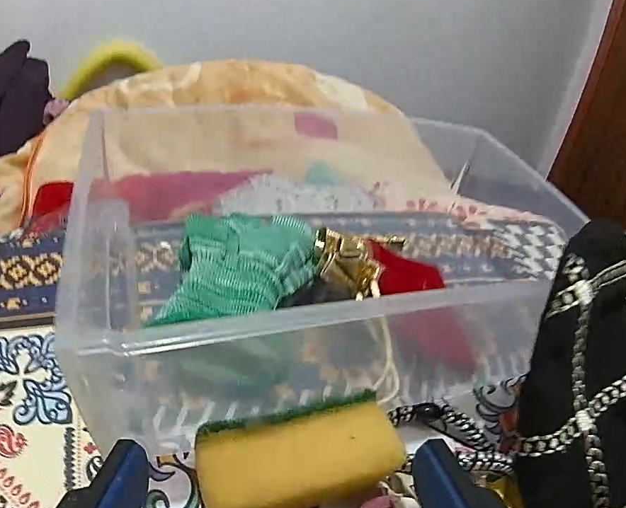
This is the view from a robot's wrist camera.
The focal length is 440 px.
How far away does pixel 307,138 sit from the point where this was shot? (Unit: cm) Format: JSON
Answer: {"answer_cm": 25.3}
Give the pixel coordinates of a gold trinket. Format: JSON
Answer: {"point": [343, 258]}
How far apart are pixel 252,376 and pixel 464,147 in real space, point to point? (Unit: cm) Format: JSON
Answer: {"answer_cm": 24.5}
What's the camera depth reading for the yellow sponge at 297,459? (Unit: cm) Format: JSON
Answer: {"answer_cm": 12.1}
